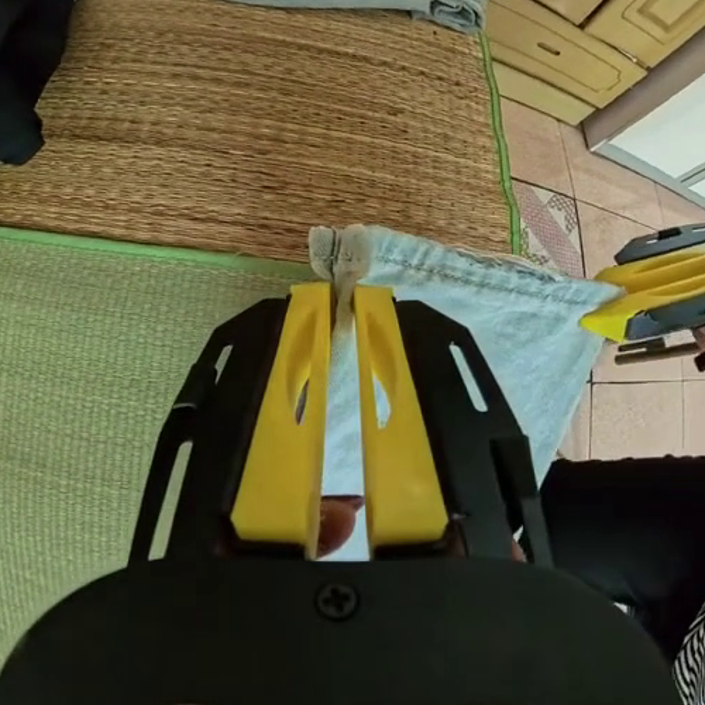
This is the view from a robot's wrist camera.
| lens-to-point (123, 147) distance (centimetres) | 33.0 |
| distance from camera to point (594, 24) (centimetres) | 85.0 |
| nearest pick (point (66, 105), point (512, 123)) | point (66, 105) |
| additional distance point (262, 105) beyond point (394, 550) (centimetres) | 31.0 |
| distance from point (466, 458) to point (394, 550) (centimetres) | 2.3 |
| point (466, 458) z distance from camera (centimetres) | 7.6 |
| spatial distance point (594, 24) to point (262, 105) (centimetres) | 126.4 |
